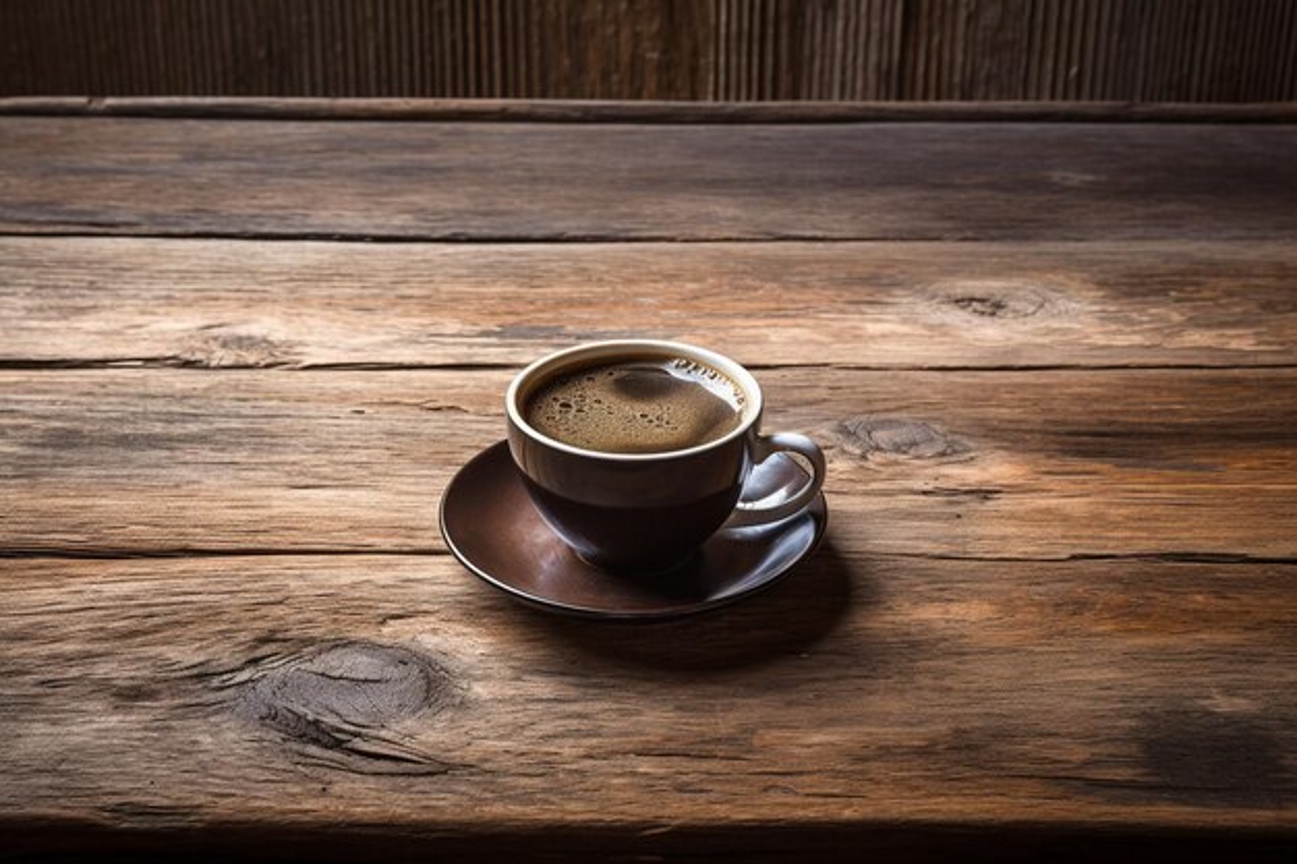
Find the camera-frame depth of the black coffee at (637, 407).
That's 81.9 cm.
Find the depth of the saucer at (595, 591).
That's 79.3 cm.
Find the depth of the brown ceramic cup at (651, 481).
That's 76.8 cm.
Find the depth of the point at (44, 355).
That's 99.3 cm.
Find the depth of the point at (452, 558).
That's 82.5 cm.
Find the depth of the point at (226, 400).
That's 95.2 cm.
